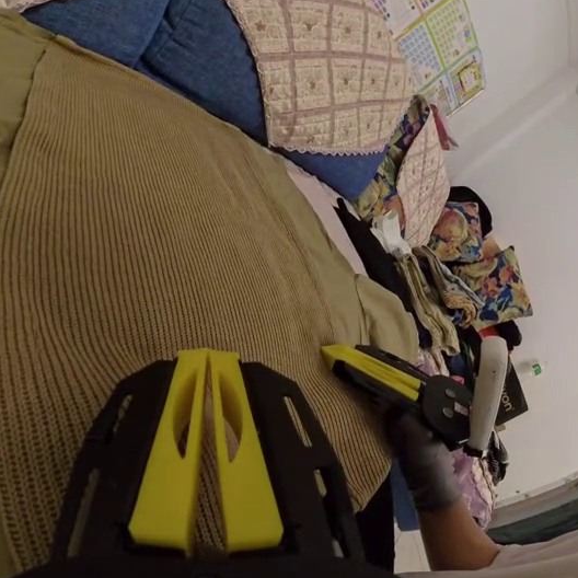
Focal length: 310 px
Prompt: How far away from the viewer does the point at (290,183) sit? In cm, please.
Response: 167.4

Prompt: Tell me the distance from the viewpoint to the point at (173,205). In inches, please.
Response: 28.9

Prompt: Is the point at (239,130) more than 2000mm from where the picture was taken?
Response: No.

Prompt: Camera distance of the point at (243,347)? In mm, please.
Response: 618

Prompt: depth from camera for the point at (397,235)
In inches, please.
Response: 130.8

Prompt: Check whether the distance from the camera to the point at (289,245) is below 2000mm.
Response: Yes.

